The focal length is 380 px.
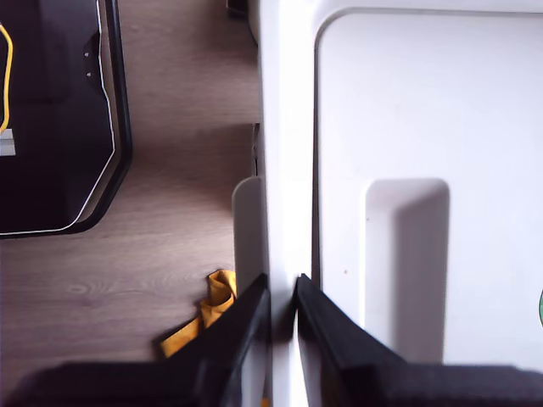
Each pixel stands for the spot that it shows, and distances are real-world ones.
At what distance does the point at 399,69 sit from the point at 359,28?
21 mm

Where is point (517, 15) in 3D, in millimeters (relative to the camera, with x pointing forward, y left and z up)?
(142, -89, 69)

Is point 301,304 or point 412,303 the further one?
point 412,303

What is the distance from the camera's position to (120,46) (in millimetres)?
700

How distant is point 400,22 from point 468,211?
0.248 feet

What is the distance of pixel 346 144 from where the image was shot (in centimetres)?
14.2

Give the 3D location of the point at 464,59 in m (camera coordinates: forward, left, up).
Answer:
(0.142, -0.069, 0.053)

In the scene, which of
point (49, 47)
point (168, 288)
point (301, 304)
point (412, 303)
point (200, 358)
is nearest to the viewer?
point (200, 358)

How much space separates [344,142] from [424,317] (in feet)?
0.260

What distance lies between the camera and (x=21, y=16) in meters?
0.575

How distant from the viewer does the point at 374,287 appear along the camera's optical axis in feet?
0.510

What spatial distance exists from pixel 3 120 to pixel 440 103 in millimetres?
666

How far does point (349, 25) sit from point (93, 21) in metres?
0.642

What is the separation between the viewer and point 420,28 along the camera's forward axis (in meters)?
0.139

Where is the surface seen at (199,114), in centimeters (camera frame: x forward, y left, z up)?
(76.3, 15.2, 17.7)

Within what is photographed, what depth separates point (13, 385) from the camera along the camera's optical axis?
80.9 cm

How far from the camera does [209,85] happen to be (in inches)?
29.76

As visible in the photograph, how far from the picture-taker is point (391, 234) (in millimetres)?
153

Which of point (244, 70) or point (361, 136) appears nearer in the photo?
point (361, 136)

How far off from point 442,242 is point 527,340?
58 millimetres

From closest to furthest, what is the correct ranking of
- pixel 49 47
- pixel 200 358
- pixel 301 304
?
1. pixel 200 358
2. pixel 301 304
3. pixel 49 47

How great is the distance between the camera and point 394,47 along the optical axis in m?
0.139

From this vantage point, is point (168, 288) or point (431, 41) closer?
point (431, 41)
